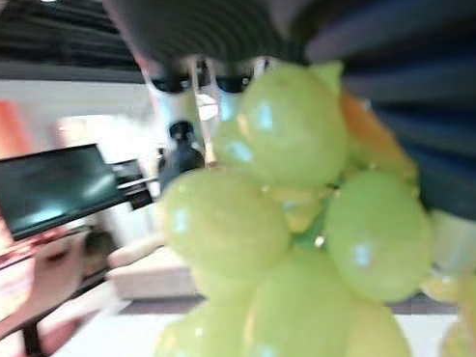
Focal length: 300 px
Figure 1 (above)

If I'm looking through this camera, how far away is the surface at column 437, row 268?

7.6cm

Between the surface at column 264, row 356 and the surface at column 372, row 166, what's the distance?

6.1cm

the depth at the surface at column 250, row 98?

8.2cm

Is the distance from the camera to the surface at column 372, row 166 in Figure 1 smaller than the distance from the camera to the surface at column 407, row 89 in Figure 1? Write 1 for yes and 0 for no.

0

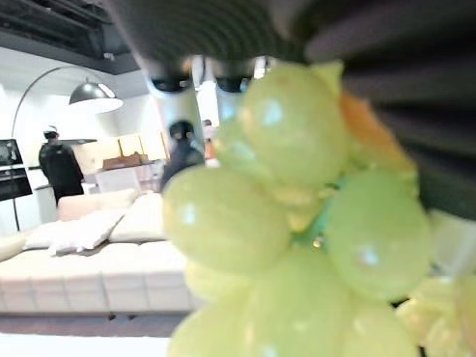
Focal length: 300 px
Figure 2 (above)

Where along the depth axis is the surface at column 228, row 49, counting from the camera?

8.4cm

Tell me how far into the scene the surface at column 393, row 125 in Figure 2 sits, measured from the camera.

6.1cm

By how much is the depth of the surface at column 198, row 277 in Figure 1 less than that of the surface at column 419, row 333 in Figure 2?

2.3cm

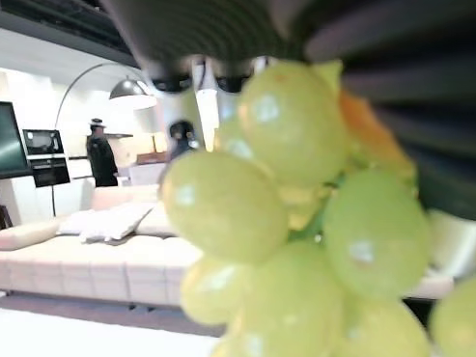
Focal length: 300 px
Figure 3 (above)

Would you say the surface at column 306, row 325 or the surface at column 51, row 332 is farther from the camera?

the surface at column 51, row 332

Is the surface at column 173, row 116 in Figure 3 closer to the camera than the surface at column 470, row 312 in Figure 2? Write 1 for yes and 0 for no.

0

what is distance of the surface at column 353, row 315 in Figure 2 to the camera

7.2cm

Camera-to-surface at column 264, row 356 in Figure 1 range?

6.4cm

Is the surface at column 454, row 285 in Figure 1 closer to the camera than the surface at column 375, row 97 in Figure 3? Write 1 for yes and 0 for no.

0

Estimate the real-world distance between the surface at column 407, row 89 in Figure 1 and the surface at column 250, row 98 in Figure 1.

3.9cm

